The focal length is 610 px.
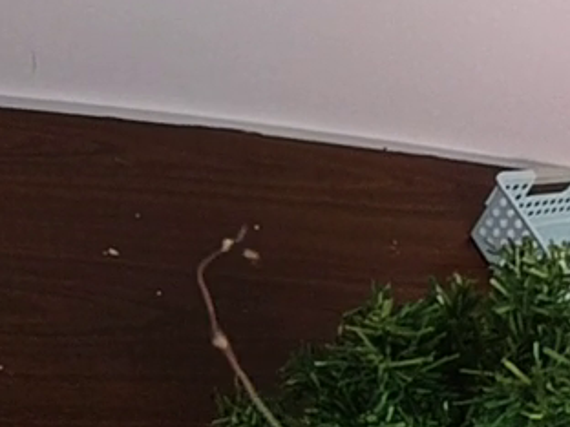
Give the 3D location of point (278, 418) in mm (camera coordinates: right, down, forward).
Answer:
(-3, 89, 257)

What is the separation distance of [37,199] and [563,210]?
0.595 meters

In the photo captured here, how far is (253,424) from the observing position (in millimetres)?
265

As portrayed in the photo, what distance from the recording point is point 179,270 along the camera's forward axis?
20.41 inches

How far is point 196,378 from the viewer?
17.89 inches

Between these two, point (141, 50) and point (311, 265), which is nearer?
point (311, 265)

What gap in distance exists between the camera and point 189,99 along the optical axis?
26.13 inches

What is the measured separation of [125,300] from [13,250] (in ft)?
0.342

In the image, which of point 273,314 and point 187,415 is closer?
point 187,415

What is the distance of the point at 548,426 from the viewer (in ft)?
0.637

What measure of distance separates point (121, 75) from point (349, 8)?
0.817 ft

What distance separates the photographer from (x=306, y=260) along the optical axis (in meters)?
0.569

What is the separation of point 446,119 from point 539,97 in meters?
0.131

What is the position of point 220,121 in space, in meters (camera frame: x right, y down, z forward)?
(-0.072, -0.101, 0.673)

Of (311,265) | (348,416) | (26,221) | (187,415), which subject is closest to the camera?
(348,416)

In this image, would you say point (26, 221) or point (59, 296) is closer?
point (59, 296)

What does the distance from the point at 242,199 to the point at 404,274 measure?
0.174 metres

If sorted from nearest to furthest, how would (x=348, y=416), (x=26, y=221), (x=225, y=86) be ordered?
(x=348, y=416) < (x=26, y=221) < (x=225, y=86)

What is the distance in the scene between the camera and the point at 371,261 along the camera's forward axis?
0.590 metres

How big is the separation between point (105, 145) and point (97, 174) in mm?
42

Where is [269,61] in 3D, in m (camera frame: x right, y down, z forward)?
(-0.017, -0.162, 0.641)

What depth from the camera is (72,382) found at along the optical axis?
1.382 feet

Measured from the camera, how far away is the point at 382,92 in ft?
2.290
